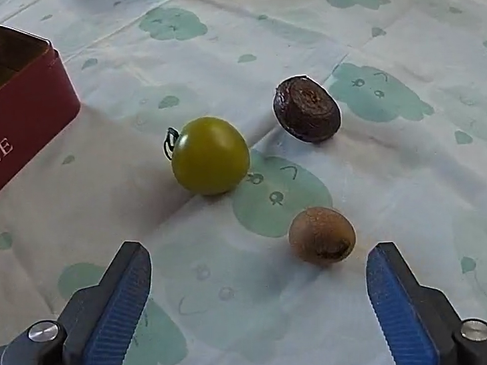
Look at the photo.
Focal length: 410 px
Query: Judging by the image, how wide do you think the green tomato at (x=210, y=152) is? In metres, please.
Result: 0.036 metres.
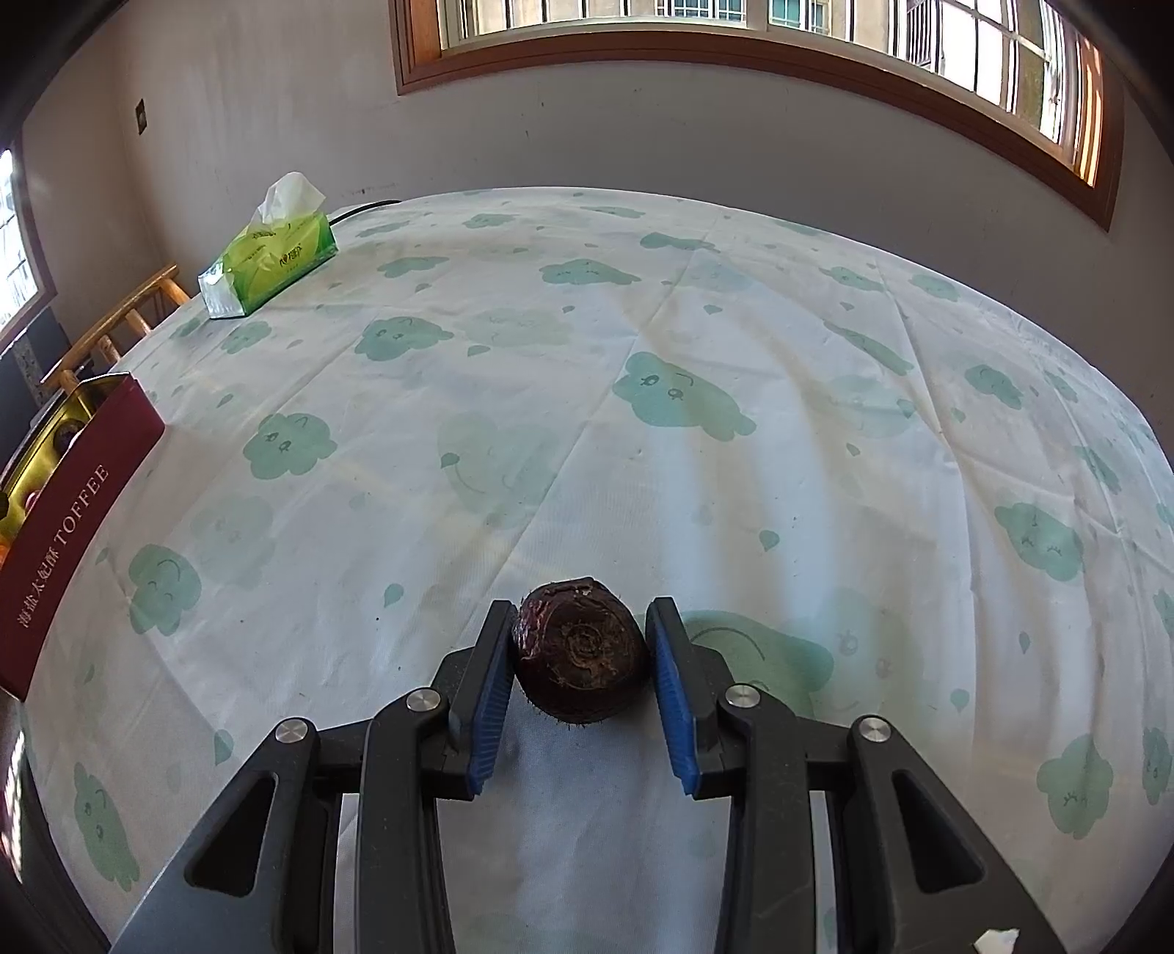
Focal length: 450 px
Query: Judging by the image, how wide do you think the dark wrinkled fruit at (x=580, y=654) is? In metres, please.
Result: 0.031 metres.
